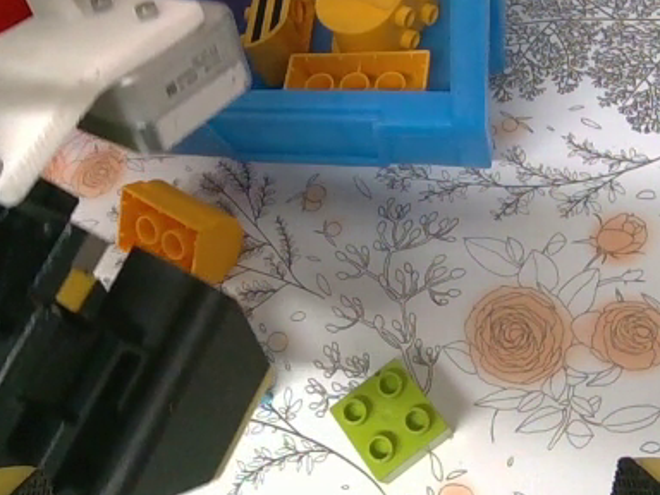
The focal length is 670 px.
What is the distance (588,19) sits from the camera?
0.30 meters

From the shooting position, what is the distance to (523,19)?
0.31 m

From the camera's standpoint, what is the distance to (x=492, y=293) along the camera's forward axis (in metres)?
0.27

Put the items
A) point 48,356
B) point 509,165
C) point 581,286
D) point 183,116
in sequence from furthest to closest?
point 509,165 > point 581,286 > point 183,116 > point 48,356

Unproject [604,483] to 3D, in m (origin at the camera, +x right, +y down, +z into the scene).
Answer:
(0.095, 0.082, 0.233)

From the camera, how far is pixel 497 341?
26.0 centimetres

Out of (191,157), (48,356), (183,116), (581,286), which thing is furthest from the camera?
(191,157)

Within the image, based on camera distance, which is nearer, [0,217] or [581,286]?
[0,217]

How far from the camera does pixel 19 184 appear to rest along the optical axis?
5.69 inches

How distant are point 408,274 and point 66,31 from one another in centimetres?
16.5

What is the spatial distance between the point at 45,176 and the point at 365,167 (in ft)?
0.57

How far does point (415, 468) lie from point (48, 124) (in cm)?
17.9

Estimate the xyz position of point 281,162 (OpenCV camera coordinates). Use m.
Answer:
(-0.023, -0.040, 0.316)

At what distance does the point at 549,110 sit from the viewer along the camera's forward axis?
0.951 ft

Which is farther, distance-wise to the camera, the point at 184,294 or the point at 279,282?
the point at 279,282

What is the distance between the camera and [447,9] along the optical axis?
0.32 m

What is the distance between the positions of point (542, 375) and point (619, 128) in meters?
0.11

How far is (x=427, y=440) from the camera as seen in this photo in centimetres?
23.4

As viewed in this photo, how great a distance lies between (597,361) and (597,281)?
1.23 inches

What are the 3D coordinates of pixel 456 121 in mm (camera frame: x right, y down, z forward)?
(45, -45, 238)

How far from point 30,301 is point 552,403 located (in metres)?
0.19

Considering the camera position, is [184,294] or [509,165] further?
[509,165]

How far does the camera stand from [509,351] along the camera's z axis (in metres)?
0.26
